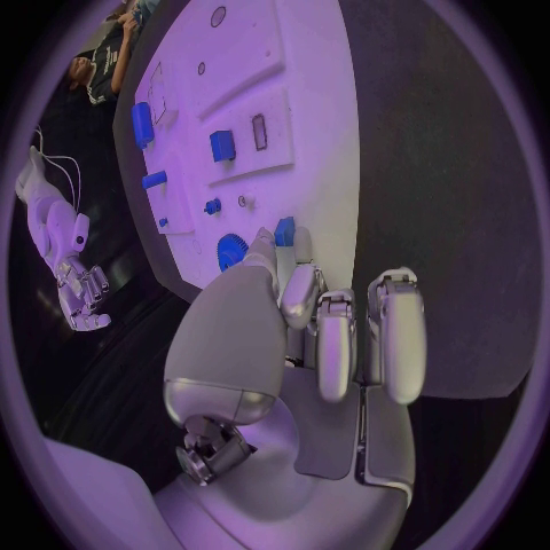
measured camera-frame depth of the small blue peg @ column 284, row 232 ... 13.3 cm
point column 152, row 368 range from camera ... 51.5 cm
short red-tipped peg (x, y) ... Can't see any short red-tipped peg
